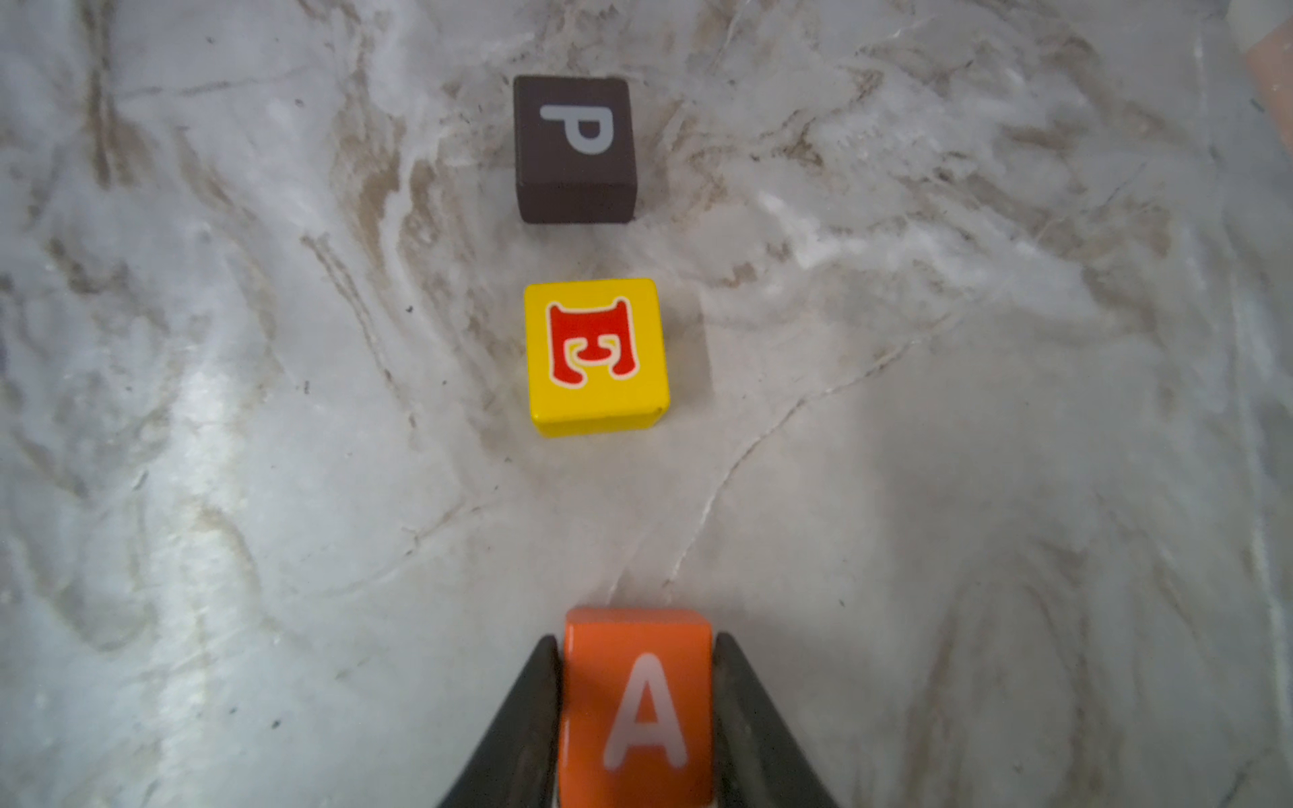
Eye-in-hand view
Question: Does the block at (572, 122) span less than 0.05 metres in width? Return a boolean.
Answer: True

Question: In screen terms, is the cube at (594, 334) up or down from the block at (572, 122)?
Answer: Down

